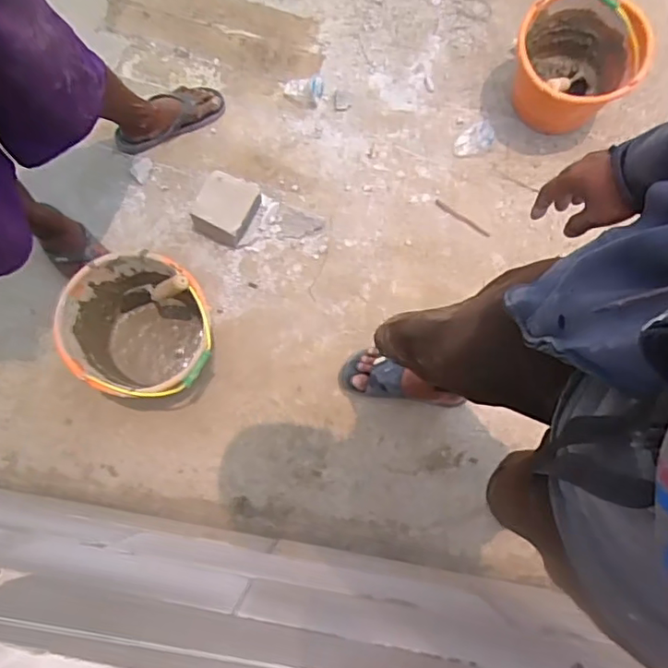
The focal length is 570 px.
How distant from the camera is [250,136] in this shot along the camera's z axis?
149.8 cm

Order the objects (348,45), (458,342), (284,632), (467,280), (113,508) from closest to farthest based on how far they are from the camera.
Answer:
(284,632), (458,342), (113,508), (467,280), (348,45)

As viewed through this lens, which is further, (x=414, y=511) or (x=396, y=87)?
(x=396, y=87)

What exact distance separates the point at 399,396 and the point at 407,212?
1.544 ft

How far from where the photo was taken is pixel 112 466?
128.1 cm

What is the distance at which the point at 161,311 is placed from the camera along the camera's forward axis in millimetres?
1323

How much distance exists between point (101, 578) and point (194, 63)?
1.335 metres

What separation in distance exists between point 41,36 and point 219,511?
952mm

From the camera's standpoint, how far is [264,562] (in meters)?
0.925

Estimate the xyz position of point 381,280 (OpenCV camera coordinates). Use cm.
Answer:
(11.7, -13.0, 139.8)

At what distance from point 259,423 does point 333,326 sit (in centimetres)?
28.9

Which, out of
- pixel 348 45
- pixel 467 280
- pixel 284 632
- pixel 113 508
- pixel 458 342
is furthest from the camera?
pixel 348 45

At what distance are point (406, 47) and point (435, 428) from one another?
3.381 feet

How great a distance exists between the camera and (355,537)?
125.3 centimetres

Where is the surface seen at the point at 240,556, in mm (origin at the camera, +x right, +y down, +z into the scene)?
(-154, 365, 934)

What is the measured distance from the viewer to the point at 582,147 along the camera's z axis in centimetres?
147.3

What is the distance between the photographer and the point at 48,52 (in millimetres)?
917

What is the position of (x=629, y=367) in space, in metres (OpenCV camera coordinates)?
(0.214, 0.024, 0.413)

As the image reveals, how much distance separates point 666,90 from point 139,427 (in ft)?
5.184

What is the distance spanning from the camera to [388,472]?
1283mm

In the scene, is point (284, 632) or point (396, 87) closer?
point (284, 632)

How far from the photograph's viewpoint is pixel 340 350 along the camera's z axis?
1.360m

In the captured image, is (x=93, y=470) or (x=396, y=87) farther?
(x=396, y=87)
